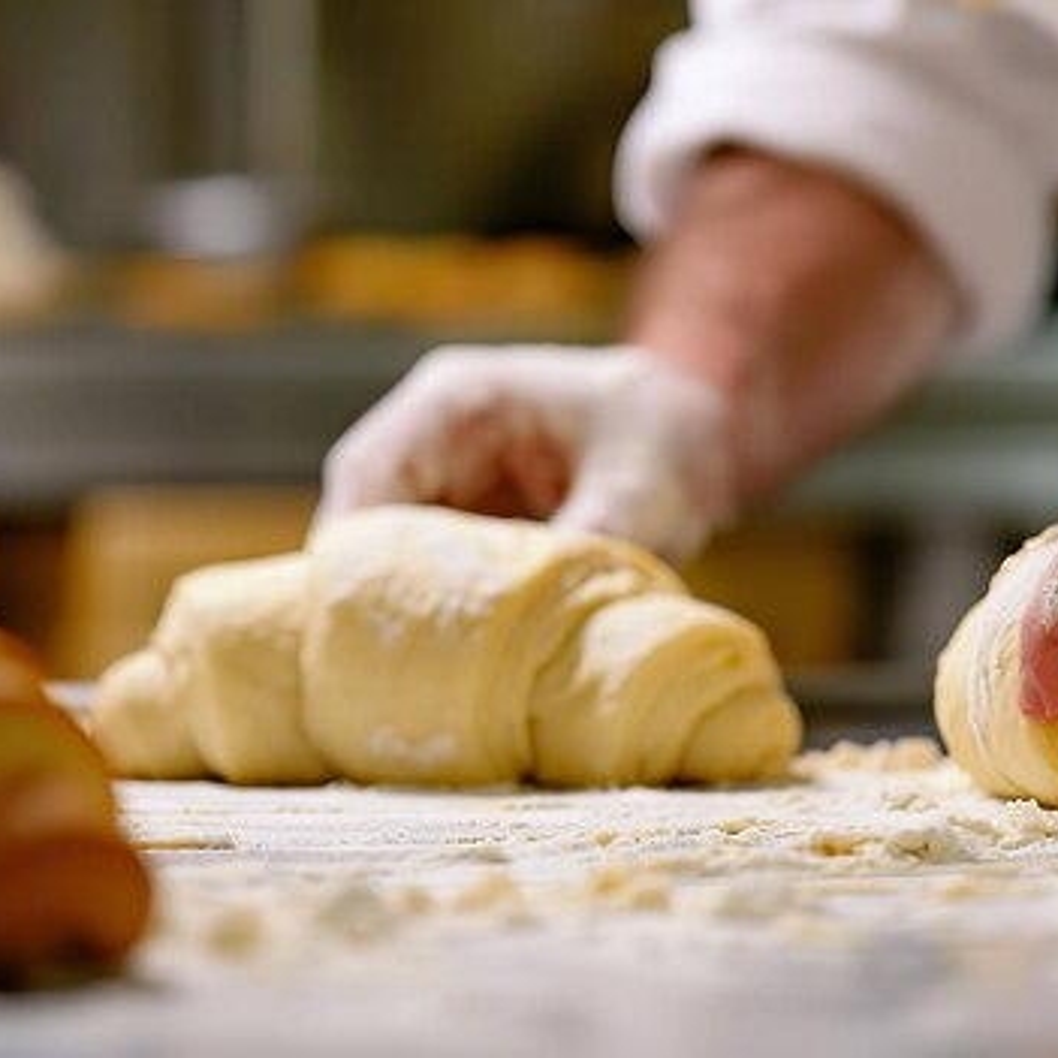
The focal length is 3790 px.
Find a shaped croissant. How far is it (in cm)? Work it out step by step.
Pixel: (450, 664)
Edges: (119, 664), (776, 670)
Size in the image = sqrt((776 - 119)**2 + (670 - 664)**2) = 657 px
Real size ~ 13.5 cm
Distance = focal length * real size / size in the image = 3790 * 13.5 / 657 = 77.9 cm
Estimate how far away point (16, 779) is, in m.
0.567
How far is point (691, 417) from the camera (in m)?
0.918
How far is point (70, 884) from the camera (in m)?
0.558
